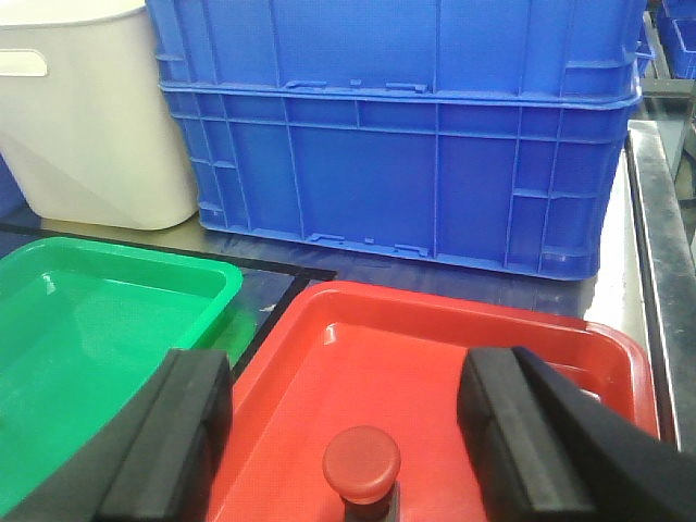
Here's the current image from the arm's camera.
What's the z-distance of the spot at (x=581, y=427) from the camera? 3.2 inches.
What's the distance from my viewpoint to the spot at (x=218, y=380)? 4.4 inches.
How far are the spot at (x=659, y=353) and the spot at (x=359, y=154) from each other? 11.1 inches.
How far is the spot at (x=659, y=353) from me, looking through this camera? 15.0 inches.
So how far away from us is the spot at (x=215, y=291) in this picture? 19.5 inches.
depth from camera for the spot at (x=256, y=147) 20.5 inches.
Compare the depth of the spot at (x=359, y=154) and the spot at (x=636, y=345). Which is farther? The spot at (x=359, y=154).
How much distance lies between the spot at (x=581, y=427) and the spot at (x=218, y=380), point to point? 2.7 inches.
